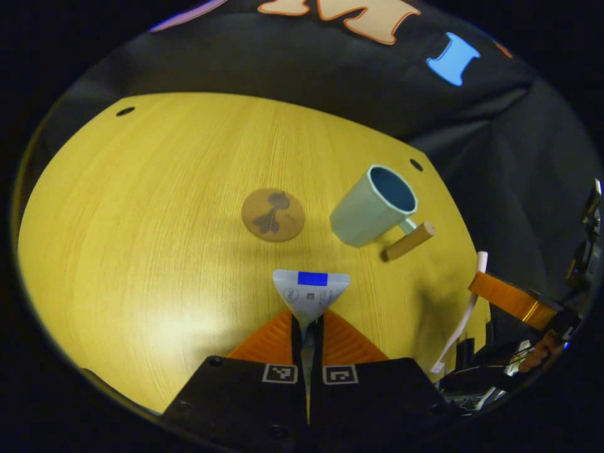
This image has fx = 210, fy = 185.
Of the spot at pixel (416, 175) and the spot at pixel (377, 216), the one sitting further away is the spot at pixel (416, 175).
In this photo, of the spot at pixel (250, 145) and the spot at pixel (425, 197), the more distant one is the spot at pixel (425, 197).
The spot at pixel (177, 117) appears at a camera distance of 290 millimetres.
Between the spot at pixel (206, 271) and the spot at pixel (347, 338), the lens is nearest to the spot at pixel (347, 338).
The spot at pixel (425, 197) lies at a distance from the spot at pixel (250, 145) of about 406 millimetres.
